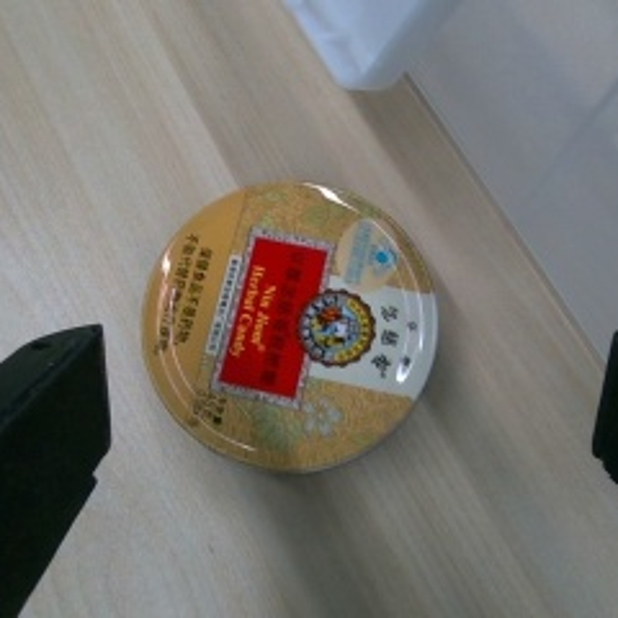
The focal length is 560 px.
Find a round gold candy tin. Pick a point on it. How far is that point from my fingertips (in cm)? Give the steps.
Where the fingertips would meet: pixel (339, 351), depth ~ 11.2 cm
Round gold candy tin: pixel (289, 330), depth ~ 13.0 cm
Forward = object depth - fingertip depth = 13.0 - 11.2 = 1.8 cm
Right of the fingertips ~ -1.0 cm
Down from the fingertips ~ -0.4 cm
Total distance = sqrt(forward**2 + right**2 + down**2) = sqrt(1.8**2 + (-1.0)**2 + (-0.4)**2) = 2.1 cm
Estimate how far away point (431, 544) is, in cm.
14.0
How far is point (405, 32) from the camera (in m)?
0.100
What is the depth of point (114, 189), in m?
0.165
